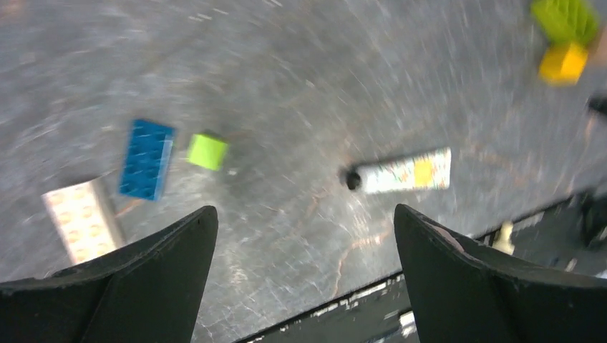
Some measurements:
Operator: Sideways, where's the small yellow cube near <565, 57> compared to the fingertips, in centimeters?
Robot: Should be 25.8 cm right.
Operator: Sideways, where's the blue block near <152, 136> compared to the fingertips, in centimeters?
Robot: Should be 12.4 cm left.
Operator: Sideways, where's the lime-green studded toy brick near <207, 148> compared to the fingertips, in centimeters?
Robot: Should be 7.7 cm left.
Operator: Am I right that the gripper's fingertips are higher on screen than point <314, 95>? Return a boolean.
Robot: False.
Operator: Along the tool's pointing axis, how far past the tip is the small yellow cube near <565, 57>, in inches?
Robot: The small yellow cube near <565, 57> is 7.8 in ahead.
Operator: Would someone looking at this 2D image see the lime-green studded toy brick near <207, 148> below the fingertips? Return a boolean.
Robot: False.
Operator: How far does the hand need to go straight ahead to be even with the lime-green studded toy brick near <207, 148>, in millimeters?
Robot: About 92 mm.
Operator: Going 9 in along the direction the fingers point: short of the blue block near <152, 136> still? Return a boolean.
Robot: False
